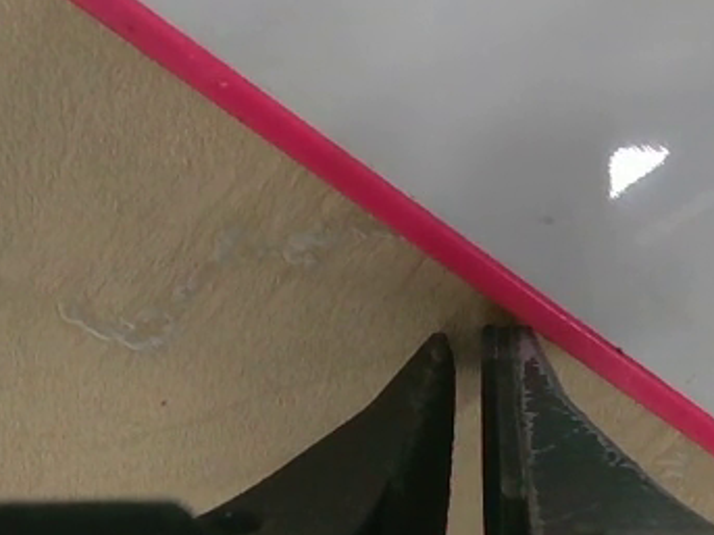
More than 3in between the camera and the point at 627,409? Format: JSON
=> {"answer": true}
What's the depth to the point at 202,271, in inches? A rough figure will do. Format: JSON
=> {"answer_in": 6}
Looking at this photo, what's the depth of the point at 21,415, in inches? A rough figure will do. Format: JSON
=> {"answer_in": 7}
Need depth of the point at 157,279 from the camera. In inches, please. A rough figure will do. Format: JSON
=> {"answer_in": 6}
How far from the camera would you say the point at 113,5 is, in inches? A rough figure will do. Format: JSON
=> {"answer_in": 5}
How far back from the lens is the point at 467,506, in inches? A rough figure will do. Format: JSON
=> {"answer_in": 7}
